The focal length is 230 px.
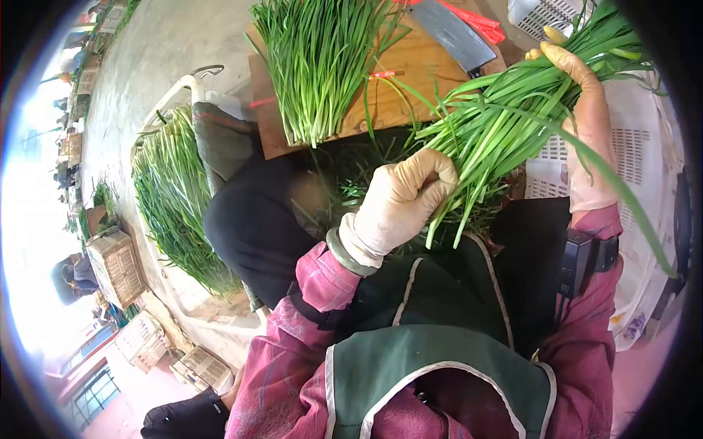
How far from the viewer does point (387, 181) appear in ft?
0.656

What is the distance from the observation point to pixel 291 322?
24.5 cm

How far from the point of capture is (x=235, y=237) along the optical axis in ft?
0.934

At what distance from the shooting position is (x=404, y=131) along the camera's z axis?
48.9 centimetres

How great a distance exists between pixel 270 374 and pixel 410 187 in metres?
0.249

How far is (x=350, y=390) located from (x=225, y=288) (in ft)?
2.344

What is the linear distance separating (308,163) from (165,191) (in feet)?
1.354

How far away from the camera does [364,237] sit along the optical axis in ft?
0.735

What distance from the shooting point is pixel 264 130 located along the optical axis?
18.83 inches

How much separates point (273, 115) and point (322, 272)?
16.22 inches

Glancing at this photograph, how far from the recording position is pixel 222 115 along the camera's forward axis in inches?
16.25

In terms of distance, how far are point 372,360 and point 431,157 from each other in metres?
0.190

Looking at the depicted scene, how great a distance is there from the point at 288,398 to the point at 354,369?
83 millimetres

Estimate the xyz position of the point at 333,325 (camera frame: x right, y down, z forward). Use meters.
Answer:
(-0.021, 0.125, 0.259)

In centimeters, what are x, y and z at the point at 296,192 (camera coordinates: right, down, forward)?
(-14.0, -8.5, 57.1)

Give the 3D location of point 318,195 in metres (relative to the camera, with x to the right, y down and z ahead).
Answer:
(-0.084, -0.079, 0.592)

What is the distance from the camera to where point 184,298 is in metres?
0.660

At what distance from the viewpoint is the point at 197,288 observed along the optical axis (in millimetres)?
693
